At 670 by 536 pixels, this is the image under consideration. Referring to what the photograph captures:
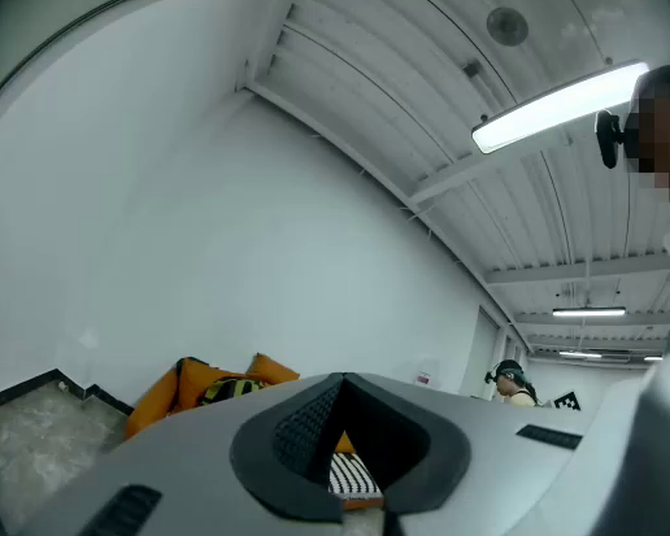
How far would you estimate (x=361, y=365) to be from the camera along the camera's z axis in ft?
4.815

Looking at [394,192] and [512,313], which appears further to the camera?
[512,313]

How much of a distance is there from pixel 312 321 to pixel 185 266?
0.883 metres

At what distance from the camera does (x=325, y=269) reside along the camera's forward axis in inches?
56.30

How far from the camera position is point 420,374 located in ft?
5.220

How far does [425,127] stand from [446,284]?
1.635 m

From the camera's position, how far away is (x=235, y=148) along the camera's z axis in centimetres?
119.2

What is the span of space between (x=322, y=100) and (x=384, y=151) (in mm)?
661

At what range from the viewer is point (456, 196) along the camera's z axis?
159.0cm

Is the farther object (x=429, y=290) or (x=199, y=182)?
(x=429, y=290)

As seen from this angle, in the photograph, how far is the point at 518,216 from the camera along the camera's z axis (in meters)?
1.368

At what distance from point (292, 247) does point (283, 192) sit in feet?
1.316

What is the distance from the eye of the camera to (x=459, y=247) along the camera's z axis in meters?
1.967

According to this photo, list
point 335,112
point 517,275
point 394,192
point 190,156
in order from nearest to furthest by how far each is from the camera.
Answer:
point 190,156
point 335,112
point 394,192
point 517,275

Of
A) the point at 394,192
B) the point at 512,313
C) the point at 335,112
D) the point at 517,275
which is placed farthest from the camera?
the point at 512,313

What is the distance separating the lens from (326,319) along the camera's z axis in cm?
138.8

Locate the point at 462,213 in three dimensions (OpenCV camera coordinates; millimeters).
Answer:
(1280, -565, 1719)

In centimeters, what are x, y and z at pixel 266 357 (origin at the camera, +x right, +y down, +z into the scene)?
(-43.7, 56.4, 114.4)

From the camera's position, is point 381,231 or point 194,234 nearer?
point 194,234

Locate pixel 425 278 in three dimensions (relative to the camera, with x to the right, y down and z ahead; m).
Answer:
(0.931, 0.103, 1.899)

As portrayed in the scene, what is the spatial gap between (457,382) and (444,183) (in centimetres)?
237.2

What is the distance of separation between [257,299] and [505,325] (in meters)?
4.158

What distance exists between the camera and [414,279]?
5.997 ft
